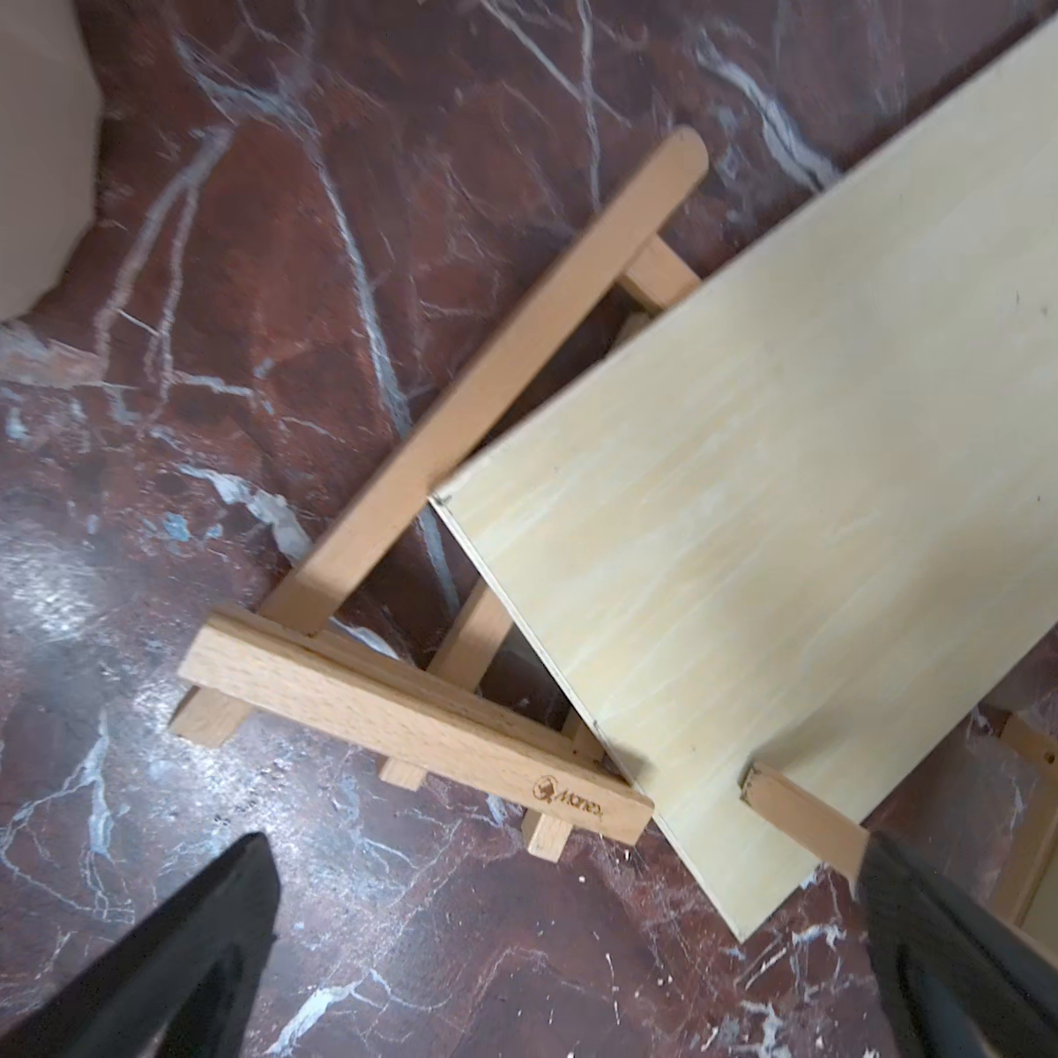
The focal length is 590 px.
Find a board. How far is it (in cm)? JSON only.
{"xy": [797, 519], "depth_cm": 27.5}
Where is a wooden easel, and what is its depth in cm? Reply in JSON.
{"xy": [268, 659], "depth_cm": 18.3}
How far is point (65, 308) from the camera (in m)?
0.202
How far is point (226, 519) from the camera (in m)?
0.227
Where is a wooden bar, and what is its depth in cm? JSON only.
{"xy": [321, 681], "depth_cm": 19.1}
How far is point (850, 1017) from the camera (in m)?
0.383
